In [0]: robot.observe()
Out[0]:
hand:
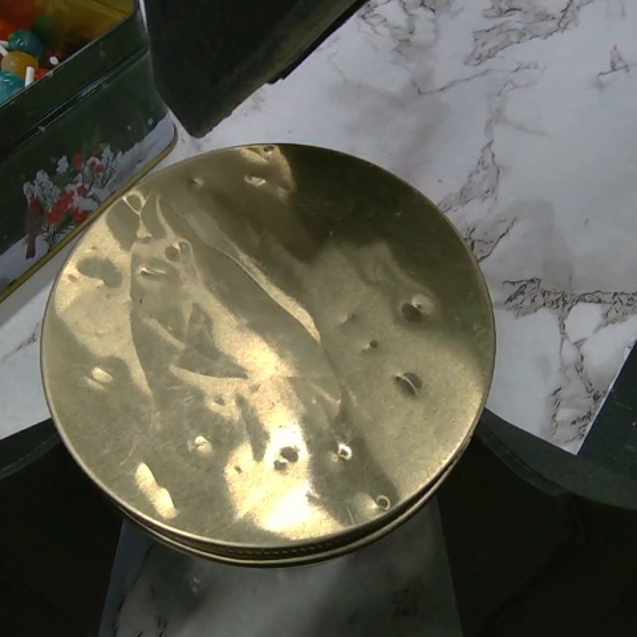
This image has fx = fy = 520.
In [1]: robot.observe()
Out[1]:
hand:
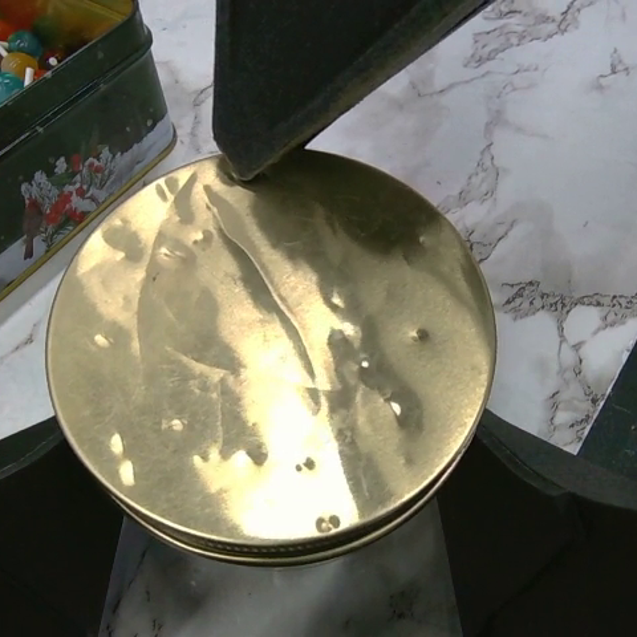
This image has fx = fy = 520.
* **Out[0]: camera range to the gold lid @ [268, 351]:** 9.0 cm
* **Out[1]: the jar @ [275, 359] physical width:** 7.9 cm
